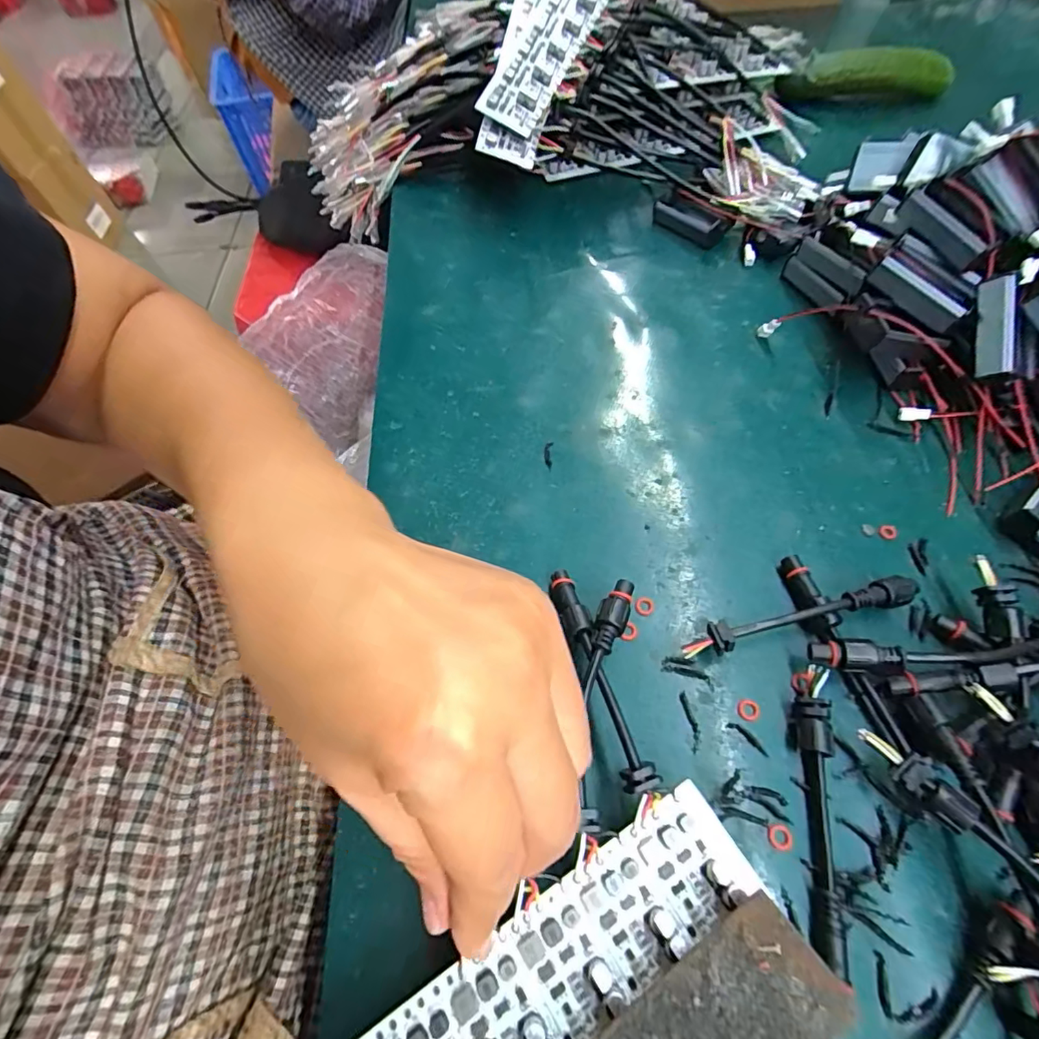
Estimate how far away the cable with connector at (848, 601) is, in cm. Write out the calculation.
Edges: (682, 648), (919, 588)
Actual span ≈ 10.5 cm
Apparent span = sqrt((919 - 682)^2 + (648 - 588)^2) = 244 px
Focal length ≈ 520 px
Depth = focal length * actual span / apparent span = 520 * 10.5 / 244 = 22.4 cm
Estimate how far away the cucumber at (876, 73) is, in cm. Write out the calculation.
Edges: (776, 78), (954, 77)
Actual span ≈ 15.2 cm
Apparent span = sqrt((954 - 776)^2 + (78 - 77)^2) = 178 px
Depth = focal length * actual span / apparent span = 520 * 15.2 / 178 = 44.4 cm
